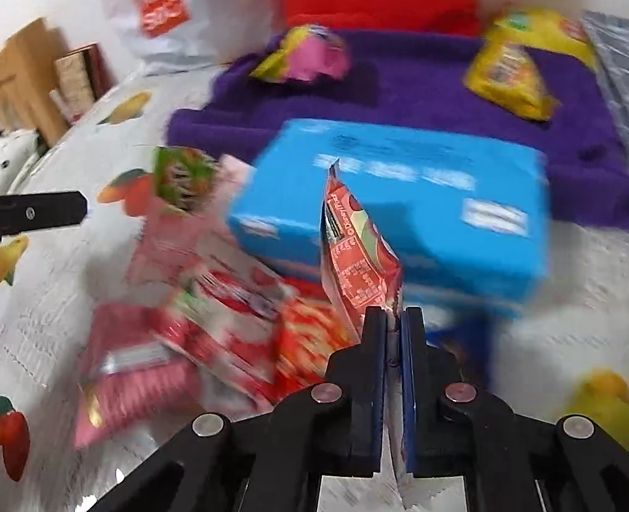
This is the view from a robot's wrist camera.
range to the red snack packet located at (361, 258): 13.4 centimeters
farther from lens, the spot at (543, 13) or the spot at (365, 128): the spot at (543, 13)
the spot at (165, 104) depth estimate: 40.3 centimeters
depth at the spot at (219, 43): 41.7 centimeters
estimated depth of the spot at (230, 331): 17.3 centimeters
